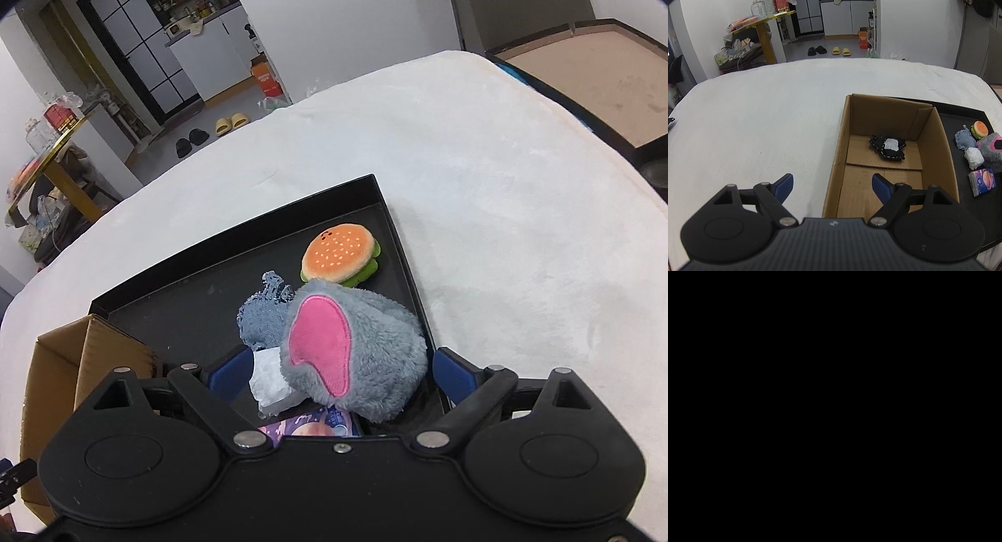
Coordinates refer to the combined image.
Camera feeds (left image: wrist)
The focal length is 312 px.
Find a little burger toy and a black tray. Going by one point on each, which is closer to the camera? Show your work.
Little burger toy: pixel (340, 255), depth ≈ 22.8 cm
Black tray: pixel (234, 287), depth ≈ 29.0 cm
Compare the depths: 22.8 < 29.0
Closer: little burger toy
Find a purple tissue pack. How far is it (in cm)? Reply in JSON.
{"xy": [309, 424], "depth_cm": 17.9}
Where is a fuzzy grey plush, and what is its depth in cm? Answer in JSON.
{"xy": [358, 354], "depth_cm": 14.2}
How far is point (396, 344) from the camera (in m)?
0.139
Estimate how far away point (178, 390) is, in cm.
7.3
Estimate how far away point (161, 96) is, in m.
2.414
